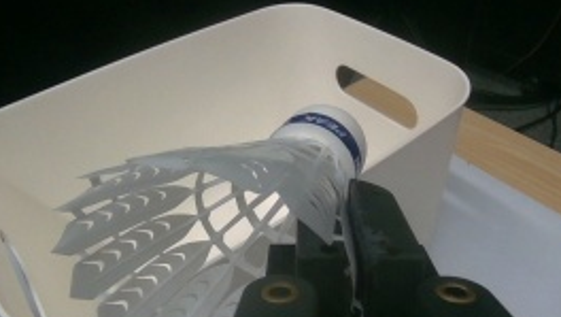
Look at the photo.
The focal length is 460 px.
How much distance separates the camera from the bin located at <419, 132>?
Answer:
Approximately 225mm
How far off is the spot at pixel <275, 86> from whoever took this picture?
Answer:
Approximately 394mm
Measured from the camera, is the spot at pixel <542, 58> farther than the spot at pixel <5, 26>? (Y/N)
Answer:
Y
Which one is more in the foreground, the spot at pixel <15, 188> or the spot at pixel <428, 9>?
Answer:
The spot at pixel <15, 188>
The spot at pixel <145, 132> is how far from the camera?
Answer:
Approximately 342mm
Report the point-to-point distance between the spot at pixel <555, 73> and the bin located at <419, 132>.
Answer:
Approximately 1484mm
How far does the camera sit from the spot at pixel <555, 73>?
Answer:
Approximately 1448mm
